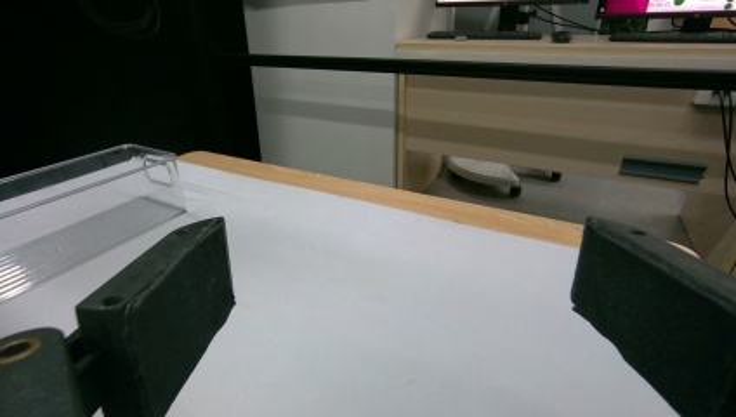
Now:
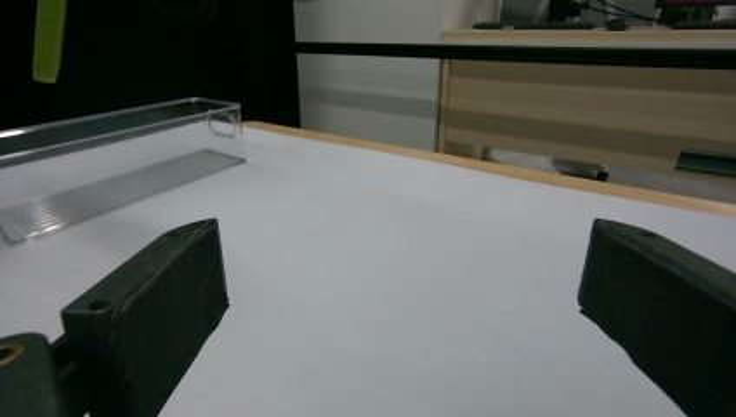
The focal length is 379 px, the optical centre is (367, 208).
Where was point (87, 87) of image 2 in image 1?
[16, 111]
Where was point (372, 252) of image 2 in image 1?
[311, 329]
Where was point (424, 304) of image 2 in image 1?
[359, 396]
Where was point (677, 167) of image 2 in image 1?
[621, 172]
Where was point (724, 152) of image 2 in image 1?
[661, 158]
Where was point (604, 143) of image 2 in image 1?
[555, 150]
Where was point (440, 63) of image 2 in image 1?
[395, 74]
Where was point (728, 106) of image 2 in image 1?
[662, 116]
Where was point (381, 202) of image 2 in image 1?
[324, 260]
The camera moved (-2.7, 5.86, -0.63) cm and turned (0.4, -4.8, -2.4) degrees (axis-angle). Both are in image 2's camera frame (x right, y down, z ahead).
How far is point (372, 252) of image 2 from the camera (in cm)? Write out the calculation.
In image 1: (311, 329)
Lens distortion: small
With the camera's turn undone = (311, 329) rotated by (-0.4, 4.8, 2.4) degrees = (338, 329)
Parallax in y = 329 - 252 = 77 px
Pixels from centre = 329 - 208 = 121 px
Depth = (focal length · move down - pixels from centre · move ahead) / parallax = (379 · 5.86 - 121 · (-0.63)) / 77 = (2220.94 - (-76.23)) / 77 = 2297.17 / 77 = 29.8 cm
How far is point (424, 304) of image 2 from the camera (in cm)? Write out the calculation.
In image 1: (359, 396)
Lens distortion: small
With the camera's turn undone = (359, 396) rotated by (-0.4, 4.8, 2.4) degrees = (383, 400)
Parallax in y = 400 - 304 = 96 px
Pixels from centre = 400 - 208 = 192 px
Depth = (focal length · move down - pixels from centre · move ahead) / parallax = (379 · 5.86 - 192 · (-0.63)) / 96 = (2220.94 - (-120.96)) / 96 = 2341.9 / 96 = 24.4 cm
